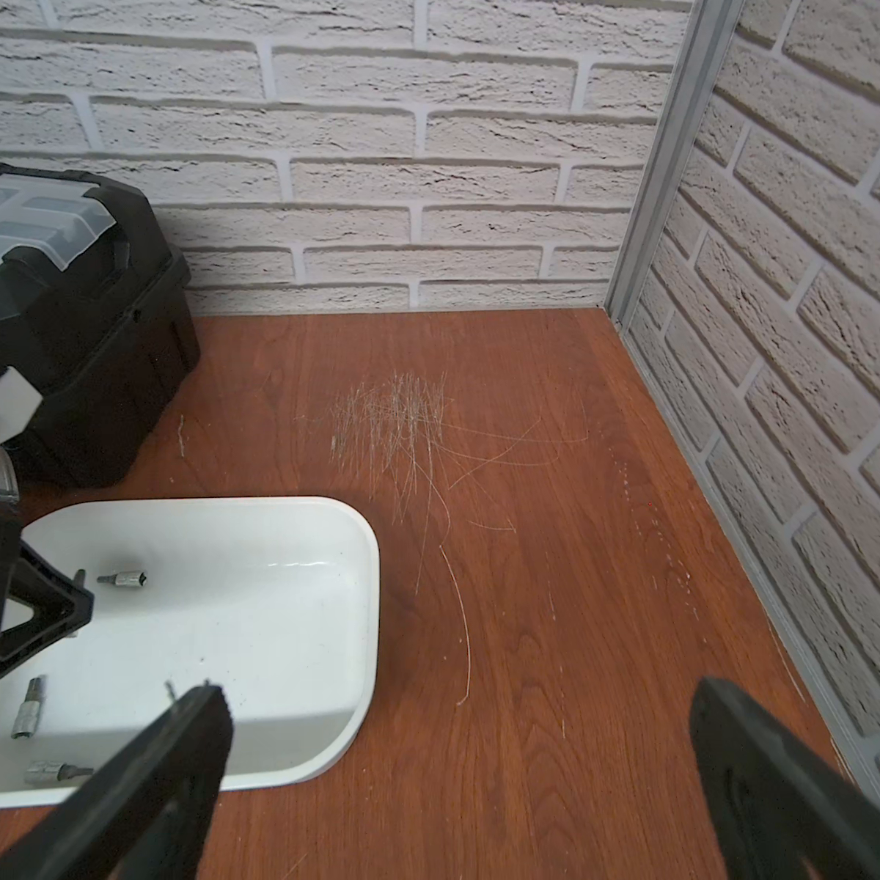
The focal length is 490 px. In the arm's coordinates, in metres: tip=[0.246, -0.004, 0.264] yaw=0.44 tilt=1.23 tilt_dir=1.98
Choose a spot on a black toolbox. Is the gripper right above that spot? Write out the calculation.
Black toolbox: pixel (40, 279)
Going straight down, the gripper lands at: (430, 865)
Offset right in the image ~ -0.281 m
Offset up in the image ~ 0.268 m
Image right, in the arm's axes = (cos(yaw), sin(yaw)) = (cos(0.44), sin(0.44)) = (0.905, 0.426)
Image up, in the arm's axes = (-sin(yaw), cos(yaw)) = (-0.426, 0.905)
Move = offset right * image right + offset up * image up = -0.281 * (0.905, 0.426) + 0.268 * (-0.426, 0.905) = (-0.368, 0.123) m
Target = tip + move = (0.246, -0.004) + (-0.368, 0.123) = (-0.122, 0.119) m
Distance to move = sqrt((-0.368)**2 + 0.123**2) = 0.388 m
Lined up (within 0.02 m)? 0.388 >= 0.02, so no
